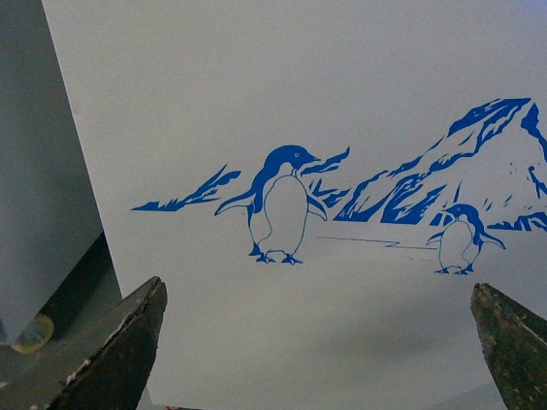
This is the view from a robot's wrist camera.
Operator: To pick up the tape roll at pixel <33, 334>, how wide is it across? Reply in plain English.
Robot: Looks like 45 mm.
Operator: Quick one: depth of the tape roll at pixel <33, 334>? Reply in plain English.
Robot: The depth is 654 mm.
